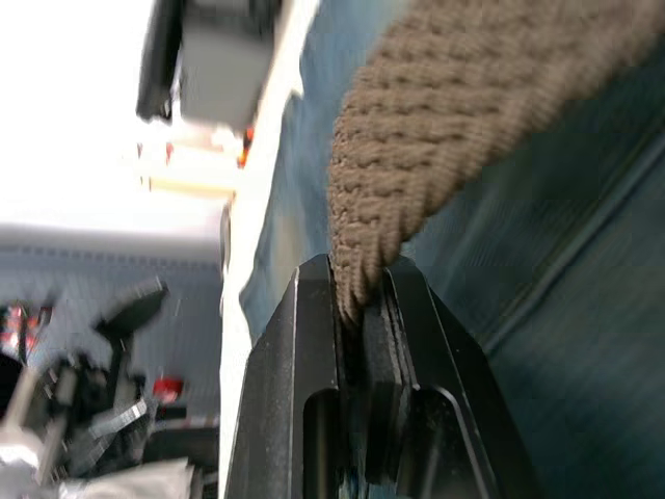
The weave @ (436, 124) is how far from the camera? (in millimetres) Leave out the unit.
63

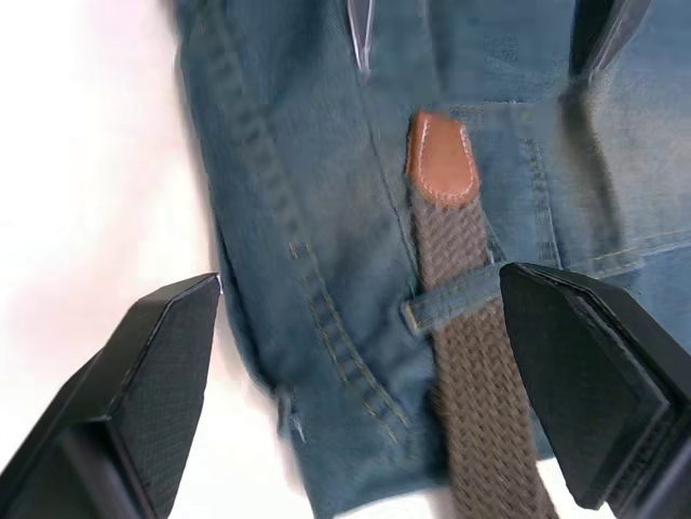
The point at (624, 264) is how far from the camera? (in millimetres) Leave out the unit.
207

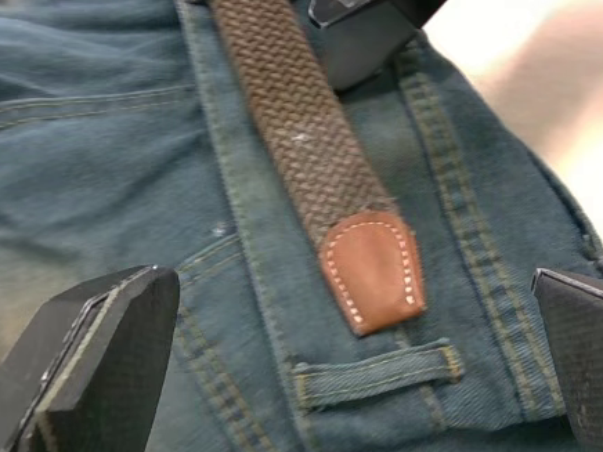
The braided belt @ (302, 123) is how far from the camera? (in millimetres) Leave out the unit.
195

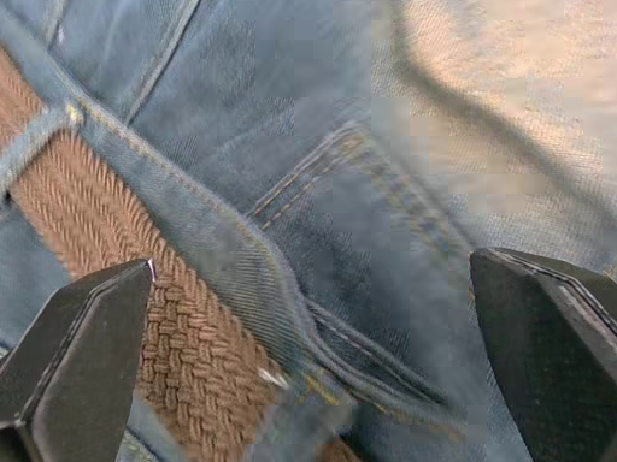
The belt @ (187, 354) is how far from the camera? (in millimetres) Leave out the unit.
107

